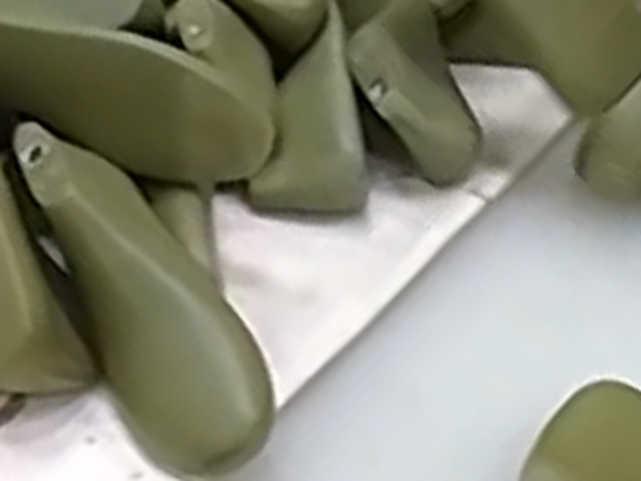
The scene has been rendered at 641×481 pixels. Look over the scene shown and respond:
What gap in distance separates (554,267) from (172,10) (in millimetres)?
313

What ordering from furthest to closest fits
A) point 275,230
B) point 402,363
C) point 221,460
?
1. point 275,230
2. point 402,363
3. point 221,460

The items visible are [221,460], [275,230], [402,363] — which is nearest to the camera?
[221,460]

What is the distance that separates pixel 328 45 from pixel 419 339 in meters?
0.253

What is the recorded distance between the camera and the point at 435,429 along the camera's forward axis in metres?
0.764

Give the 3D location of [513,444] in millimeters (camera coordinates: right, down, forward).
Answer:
(103, 109, 756)

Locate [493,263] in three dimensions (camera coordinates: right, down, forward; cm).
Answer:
(10.9, 1.5, 89.9)

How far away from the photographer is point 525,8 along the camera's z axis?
948 millimetres

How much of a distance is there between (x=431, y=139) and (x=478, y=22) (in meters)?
0.199

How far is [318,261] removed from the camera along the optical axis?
910mm

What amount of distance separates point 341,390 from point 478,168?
10.26 inches

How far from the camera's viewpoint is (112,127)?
83.9 cm

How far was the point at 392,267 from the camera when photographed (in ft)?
2.972

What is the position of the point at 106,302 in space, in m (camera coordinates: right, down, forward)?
(-0.113, 0.033, 0.759)

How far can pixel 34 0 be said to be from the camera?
0.931m

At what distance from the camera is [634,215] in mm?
967

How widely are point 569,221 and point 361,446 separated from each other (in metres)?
0.273

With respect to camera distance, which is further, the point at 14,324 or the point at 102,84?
the point at 102,84

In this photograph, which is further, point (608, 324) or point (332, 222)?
point (332, 222)

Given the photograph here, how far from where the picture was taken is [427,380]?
2.612ft

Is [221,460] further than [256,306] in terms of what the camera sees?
No

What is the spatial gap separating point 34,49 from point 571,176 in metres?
0.387

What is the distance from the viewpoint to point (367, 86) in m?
0.962
